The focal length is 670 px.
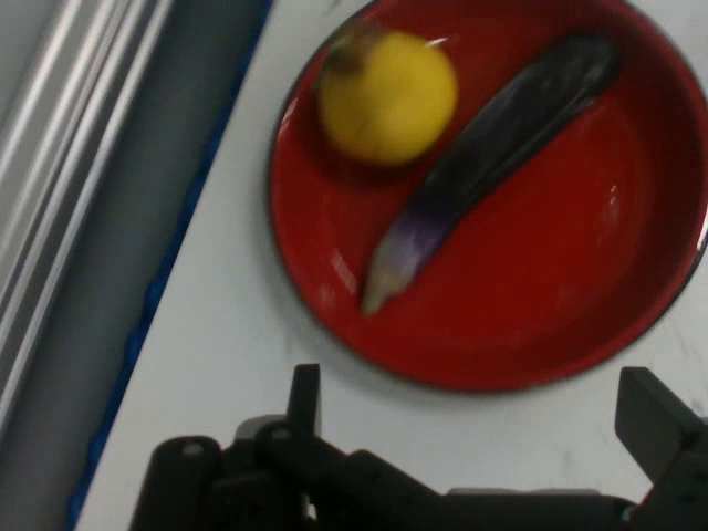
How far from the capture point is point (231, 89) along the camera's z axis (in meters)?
0.438

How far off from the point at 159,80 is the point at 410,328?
233mm

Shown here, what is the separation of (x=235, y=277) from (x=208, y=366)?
0.056m

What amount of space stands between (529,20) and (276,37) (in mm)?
159

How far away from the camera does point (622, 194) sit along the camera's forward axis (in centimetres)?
37.6

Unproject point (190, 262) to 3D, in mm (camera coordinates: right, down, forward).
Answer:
(-102, -1, 416)

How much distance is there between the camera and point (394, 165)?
15.32 inches

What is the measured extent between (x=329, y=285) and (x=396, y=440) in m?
0.095

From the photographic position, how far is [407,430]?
0.375 meters

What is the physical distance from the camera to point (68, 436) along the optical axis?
1.368ft

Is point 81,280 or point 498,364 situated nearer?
point 498,364

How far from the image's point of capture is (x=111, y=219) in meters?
0.431

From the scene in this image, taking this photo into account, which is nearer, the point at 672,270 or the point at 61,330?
the point at 672,270

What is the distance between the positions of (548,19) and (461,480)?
26.9 centimetres

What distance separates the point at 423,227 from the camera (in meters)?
0.378

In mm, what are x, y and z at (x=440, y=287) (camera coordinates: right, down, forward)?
(49, 13, 384)

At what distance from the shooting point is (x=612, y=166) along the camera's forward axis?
0.381 meters

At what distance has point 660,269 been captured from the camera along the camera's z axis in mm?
344

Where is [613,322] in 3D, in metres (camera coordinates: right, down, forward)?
(0.132, 0.030, 0.344)

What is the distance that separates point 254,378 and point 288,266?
2.87 inches
